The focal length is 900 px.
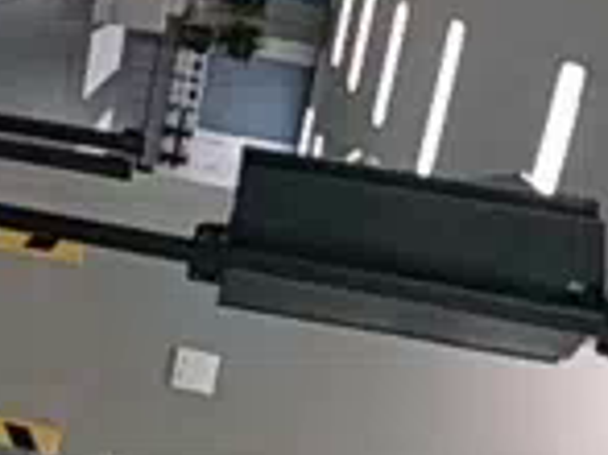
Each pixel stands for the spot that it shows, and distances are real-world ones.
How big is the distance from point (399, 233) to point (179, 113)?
1051.3cm

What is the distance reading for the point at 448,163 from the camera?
20.000 feet

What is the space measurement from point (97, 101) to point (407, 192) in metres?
5.64

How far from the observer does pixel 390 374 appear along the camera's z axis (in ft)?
8.42

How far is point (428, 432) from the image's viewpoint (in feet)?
8.59

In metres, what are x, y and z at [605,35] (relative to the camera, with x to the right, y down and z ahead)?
(1.236, -0.818, 3.993)

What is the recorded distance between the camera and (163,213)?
2.62 m

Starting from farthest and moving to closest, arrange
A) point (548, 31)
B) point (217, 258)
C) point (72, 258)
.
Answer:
1. point (548, 31)
2. point (72, 258)
3. point (217, 258)

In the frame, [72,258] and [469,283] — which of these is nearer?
[469,283]

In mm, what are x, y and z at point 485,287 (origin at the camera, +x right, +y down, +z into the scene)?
(325, 106, 1781)

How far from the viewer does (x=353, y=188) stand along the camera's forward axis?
1776 millimetres

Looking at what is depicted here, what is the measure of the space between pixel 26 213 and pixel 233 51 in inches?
410.65

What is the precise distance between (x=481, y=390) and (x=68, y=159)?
127.8 centimetres

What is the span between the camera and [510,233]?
1798mm

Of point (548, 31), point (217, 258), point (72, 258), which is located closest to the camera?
point (217, 258)

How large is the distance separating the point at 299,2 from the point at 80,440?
33.466ft

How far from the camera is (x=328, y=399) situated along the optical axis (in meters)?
2.58

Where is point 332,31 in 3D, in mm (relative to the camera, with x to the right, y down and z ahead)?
(360, -2603, 11934)

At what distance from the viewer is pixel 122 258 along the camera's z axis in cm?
243.2

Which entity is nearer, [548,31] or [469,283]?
[469,283]

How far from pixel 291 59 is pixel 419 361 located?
10144 mm

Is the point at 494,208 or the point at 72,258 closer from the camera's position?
the point at 494,208

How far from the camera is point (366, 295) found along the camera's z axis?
1776 millimetres
